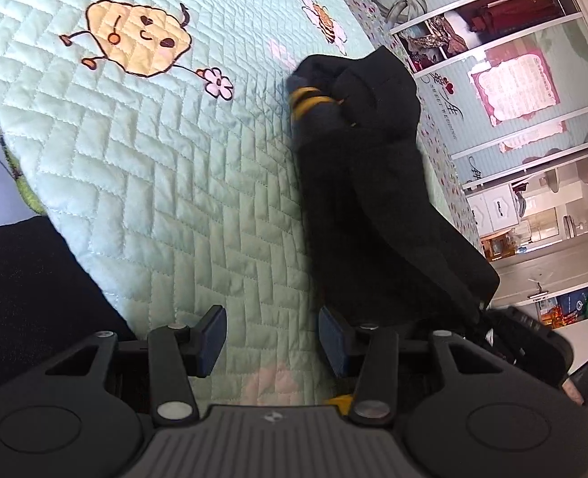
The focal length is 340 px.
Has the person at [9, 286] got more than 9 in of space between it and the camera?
No.
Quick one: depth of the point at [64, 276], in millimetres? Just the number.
111
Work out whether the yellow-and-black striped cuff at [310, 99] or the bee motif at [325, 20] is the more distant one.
bee motif
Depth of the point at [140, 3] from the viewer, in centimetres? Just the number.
17.8
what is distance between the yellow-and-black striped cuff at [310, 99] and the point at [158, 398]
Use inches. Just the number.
10.6
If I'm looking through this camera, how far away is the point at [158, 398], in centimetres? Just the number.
6.1
